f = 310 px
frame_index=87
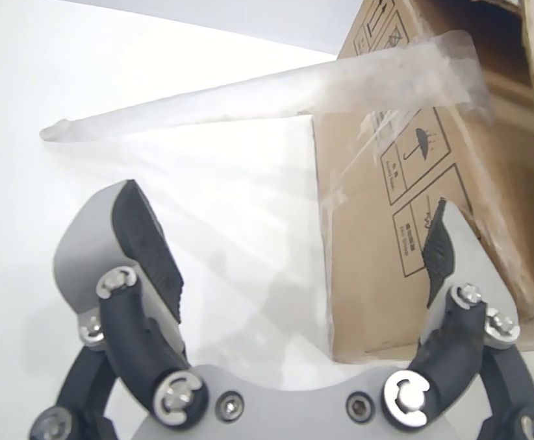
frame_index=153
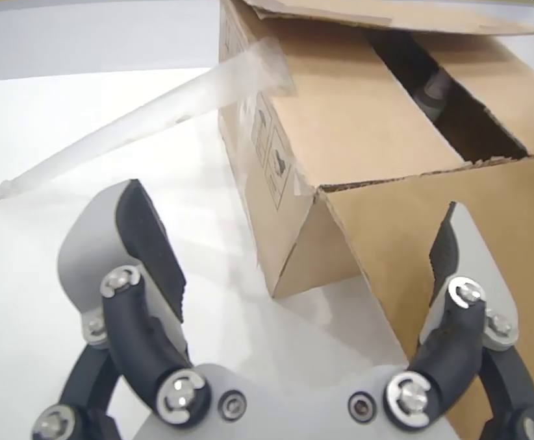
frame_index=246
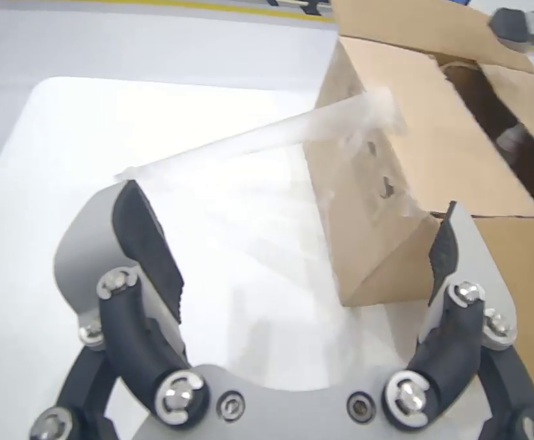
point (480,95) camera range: 36 cm
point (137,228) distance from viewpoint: 10 cm
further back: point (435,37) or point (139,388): point (435,37)
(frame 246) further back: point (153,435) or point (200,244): point (200,244)
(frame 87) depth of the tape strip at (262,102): 16 cm
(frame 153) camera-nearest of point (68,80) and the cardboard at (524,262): the cardboard at (524,262)
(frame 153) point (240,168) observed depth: 31 cm
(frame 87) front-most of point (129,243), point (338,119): point (129,243)
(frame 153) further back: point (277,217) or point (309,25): point (309,25)
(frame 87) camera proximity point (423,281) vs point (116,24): point (423,281)
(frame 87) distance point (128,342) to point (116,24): 37 cm
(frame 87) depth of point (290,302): 23 cm
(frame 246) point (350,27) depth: 31 cm
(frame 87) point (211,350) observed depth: 21 cm
